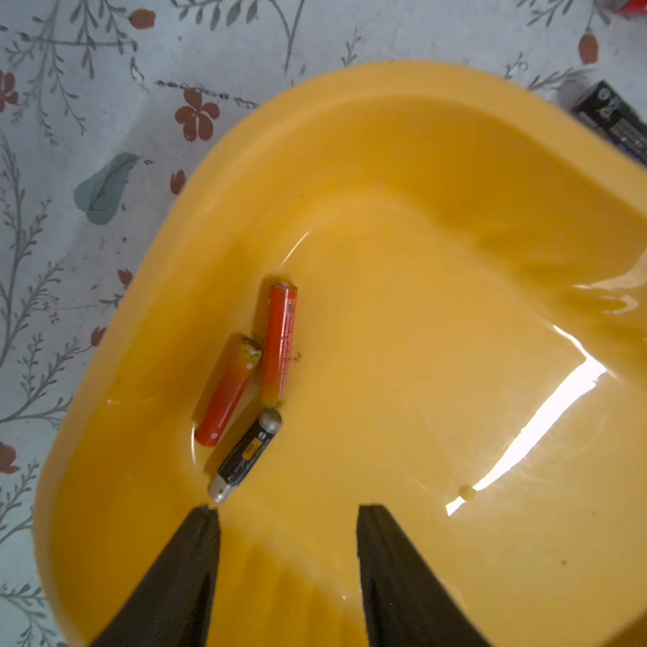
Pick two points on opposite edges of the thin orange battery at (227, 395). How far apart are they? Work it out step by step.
Physical span ≈ 4.5 cm
Opposite edges: (203, 445), (254, 341)
Span in the image = √((254 − 203)² + (445 − 341)²) = 116 px
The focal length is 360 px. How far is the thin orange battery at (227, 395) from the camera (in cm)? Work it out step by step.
Distance from the camera = focal length × physical span ÷ span in the image = 360 × 4.5 ÷ 116 = 14.0 cm
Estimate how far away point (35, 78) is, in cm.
13.8
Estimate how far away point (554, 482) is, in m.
0.131
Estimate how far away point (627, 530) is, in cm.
12.9
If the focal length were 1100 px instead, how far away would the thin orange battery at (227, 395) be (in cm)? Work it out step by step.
Distance from the camera = focal length × physical span ÷ span in the image = 1100 × 4.5 ÷ 116 = 42.7 cm
